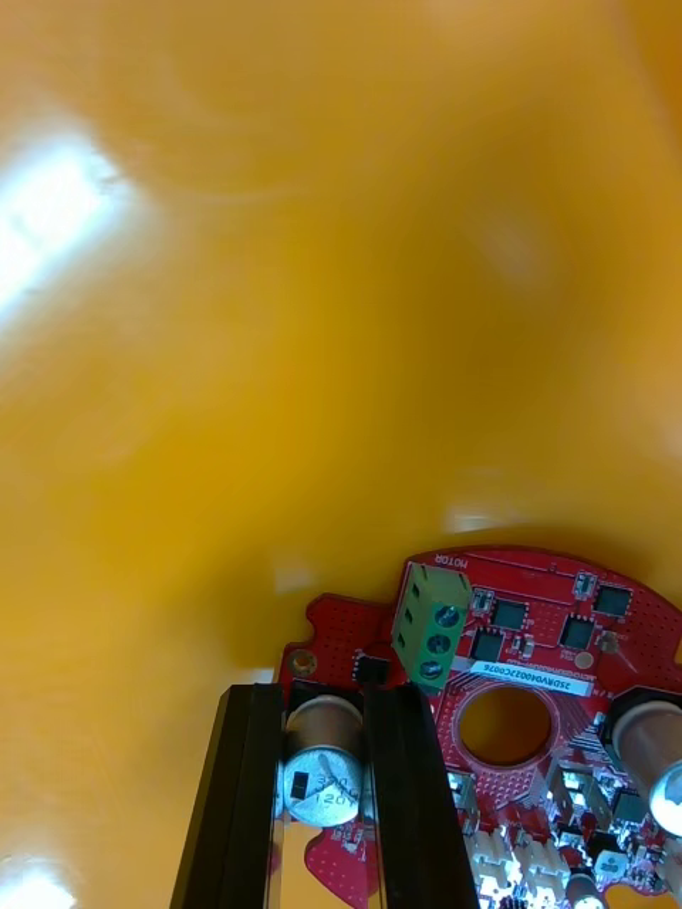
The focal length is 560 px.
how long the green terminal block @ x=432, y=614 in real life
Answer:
0.9 inches
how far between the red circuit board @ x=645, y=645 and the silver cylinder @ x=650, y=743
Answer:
0.7 inches
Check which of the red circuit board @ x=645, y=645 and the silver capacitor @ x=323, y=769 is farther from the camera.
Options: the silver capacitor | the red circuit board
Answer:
the red circuit board
